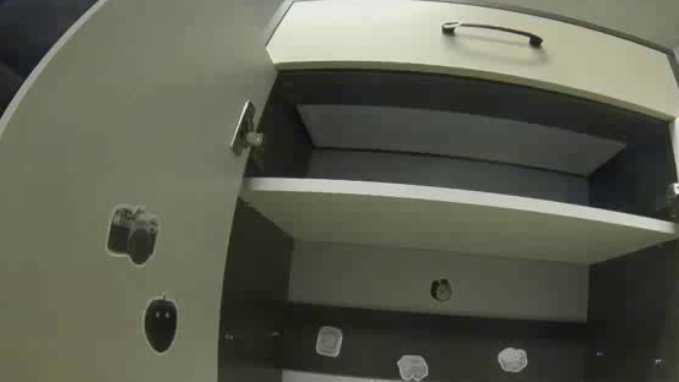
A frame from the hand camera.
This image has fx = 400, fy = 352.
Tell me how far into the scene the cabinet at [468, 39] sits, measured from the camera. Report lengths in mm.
394
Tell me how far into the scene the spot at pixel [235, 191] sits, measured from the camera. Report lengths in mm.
366
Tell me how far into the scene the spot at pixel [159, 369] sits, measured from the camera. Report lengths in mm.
224
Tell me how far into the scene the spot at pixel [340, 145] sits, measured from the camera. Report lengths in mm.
648
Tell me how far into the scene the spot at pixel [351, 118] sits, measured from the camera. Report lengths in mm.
547
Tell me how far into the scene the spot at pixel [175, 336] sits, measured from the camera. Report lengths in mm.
253
